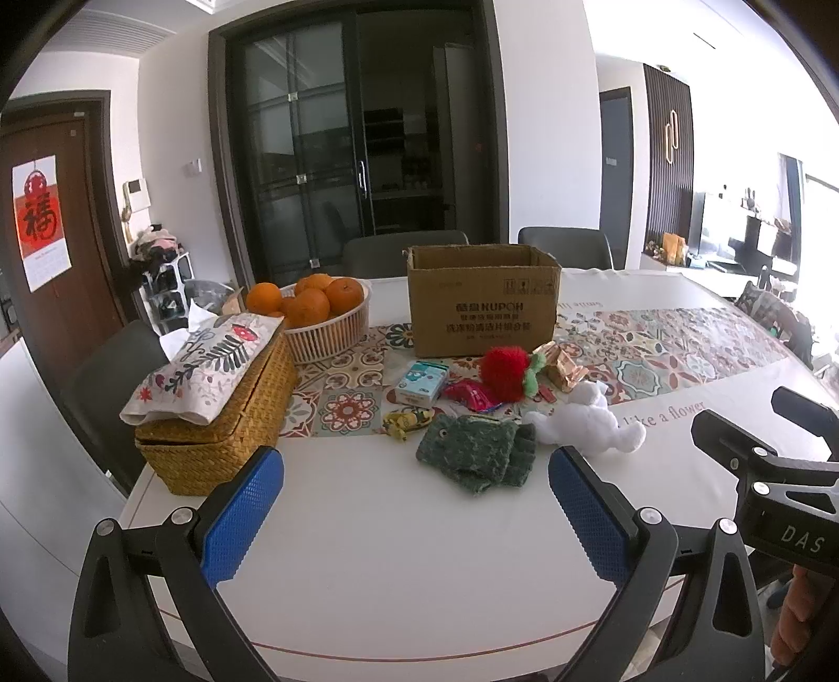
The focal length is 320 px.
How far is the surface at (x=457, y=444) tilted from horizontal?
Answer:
25 degrees.
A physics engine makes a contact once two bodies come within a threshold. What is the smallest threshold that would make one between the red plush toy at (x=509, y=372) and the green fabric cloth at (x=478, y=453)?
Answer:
6.1 cm.
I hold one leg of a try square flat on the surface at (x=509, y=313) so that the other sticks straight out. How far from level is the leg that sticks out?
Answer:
1 degree.
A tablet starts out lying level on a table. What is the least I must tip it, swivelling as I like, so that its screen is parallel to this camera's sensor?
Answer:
60 degrees.
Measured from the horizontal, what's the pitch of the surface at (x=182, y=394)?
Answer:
36 degrees.
